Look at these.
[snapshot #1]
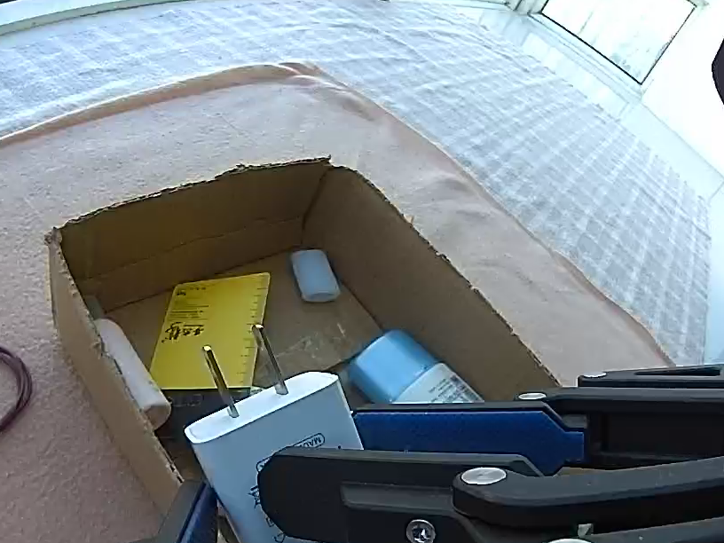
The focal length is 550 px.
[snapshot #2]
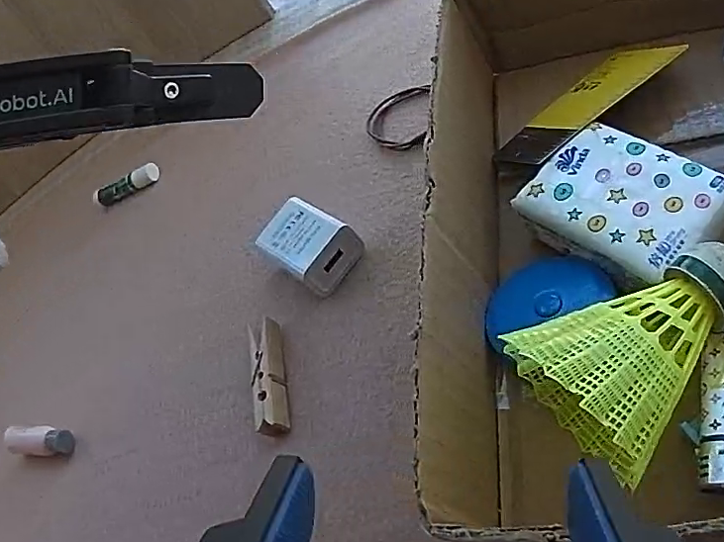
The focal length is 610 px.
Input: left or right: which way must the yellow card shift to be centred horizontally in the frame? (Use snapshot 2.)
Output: Left.
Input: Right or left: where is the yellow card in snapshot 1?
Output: Left.
